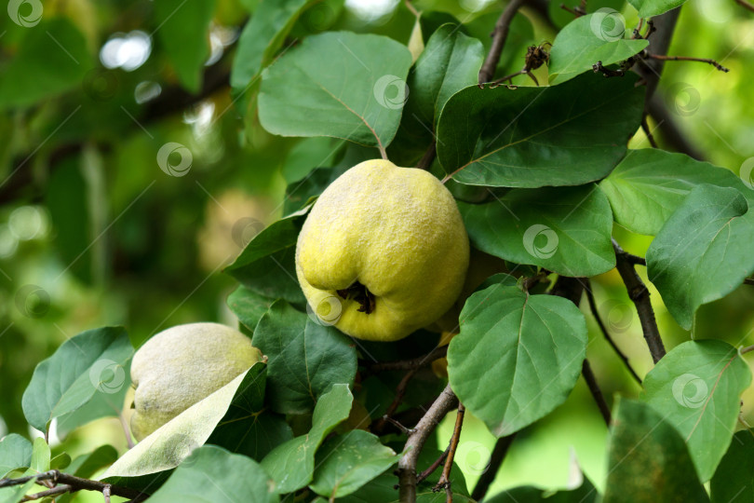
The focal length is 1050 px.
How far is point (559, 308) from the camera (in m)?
0.435
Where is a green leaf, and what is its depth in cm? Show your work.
Pixel: (538, 131)
Opposite edges: (437, 146), (640, 116)
Span in pixels = √((640 − 437)² + (146 − 116)²) = 205 px
Real span ≈ 9.4 cm
Distance from the camera = focal length × real span ÷ span in pixels = 1050 × 9.4 ÷ 205 = 48.1 cm
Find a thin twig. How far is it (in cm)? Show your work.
Pixel: (639, 303)
Opposite edges: (614, 239), (661, 357)
Span in pixels = √((661 − 614)² + (357 − 239)²) = 127 px
Real span ≈ 5.6 cm
Distance from the camera = focal length × real span ÷ span in pixels = 1050 × 5.6 ÷ 127 = 46.3 cm
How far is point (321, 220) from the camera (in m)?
0.453
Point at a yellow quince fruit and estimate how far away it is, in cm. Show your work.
Pixel: (382, 252)
Opposite edges: (343, 331), (423, 170)
Span in pixels = √((423 − 343)² + (331 − 170)²) = 180 px
Real span ≈ 7.7 cm
Distance from the camera = focal length × real span ÷ span in pixels = 1050 × 7.7 ÷ 180 = 44.9 cm
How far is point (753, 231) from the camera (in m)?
0.407
